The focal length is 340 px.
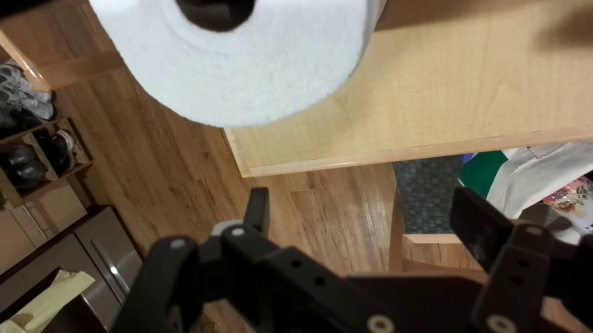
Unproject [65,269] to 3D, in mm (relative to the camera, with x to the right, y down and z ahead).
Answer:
(-1187, 524, 1730)

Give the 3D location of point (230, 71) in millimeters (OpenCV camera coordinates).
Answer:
(-33, -47, 165)

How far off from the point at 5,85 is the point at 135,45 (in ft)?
6.71

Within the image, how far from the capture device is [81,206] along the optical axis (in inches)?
77.67

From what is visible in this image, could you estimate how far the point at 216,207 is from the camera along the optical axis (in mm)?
1755

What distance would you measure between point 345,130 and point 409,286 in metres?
0.39

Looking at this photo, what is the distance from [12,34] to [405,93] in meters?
0.51

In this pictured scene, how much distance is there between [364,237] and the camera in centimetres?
155.3

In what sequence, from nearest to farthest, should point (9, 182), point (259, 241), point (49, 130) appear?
1. point (259, 241)
2. point (9, 182)
3. point (49, 130)

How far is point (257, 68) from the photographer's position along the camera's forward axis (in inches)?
6.33

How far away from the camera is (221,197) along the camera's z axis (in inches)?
67.22

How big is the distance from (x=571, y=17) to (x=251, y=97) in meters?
0.37

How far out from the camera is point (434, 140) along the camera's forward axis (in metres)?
0.44

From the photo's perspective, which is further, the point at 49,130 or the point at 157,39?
the point at 49,130

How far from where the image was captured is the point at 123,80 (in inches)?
61.09

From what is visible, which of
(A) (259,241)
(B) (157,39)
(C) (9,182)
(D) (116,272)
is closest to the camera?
(A) (259,241)

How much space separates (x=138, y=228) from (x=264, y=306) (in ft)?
7.23

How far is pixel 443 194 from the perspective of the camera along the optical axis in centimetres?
79.5

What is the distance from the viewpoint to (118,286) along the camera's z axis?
6.635 feet

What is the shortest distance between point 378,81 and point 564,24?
0.643ft

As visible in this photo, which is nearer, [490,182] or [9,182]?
[490,182]

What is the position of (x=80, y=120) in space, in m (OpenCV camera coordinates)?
(-1.129, -0.239, 1.756)
